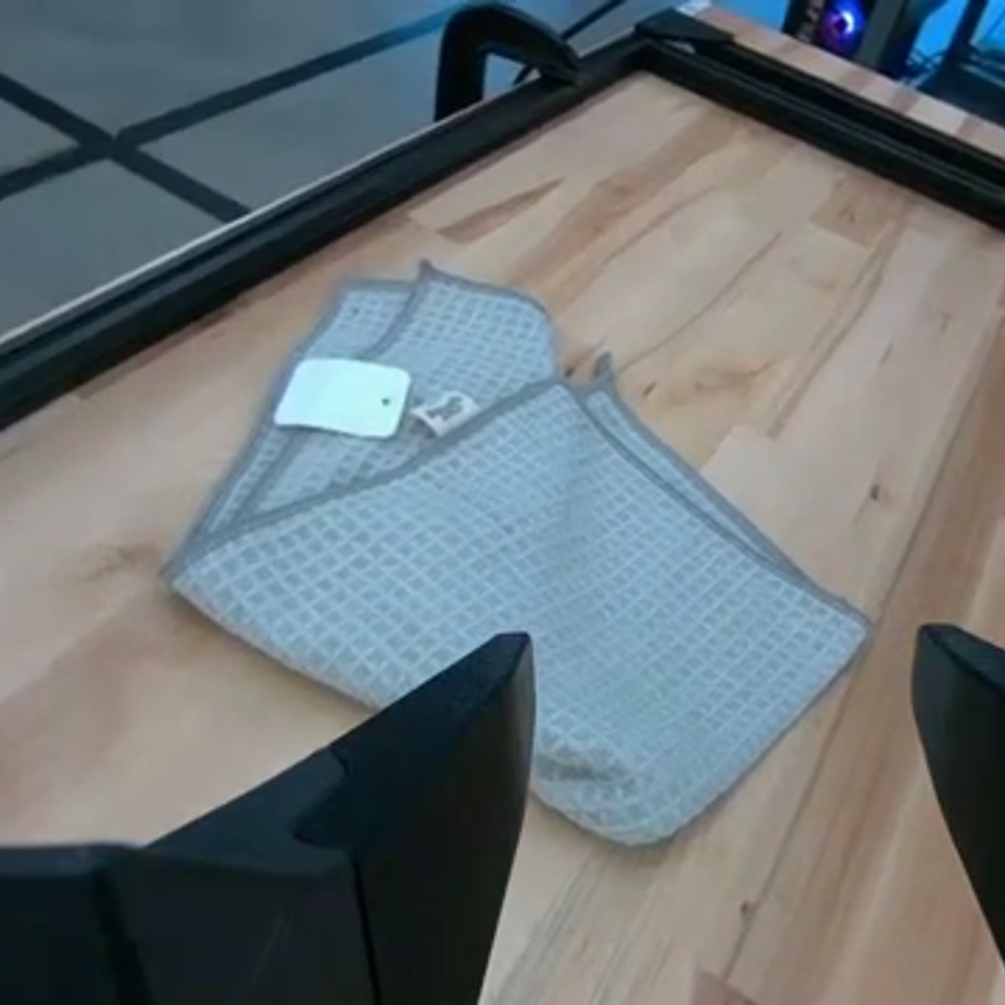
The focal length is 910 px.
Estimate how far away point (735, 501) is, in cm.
40.5
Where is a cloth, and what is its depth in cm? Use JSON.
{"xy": [378, 548], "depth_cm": 31.3}
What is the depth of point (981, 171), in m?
0.674
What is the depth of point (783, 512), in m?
0.408
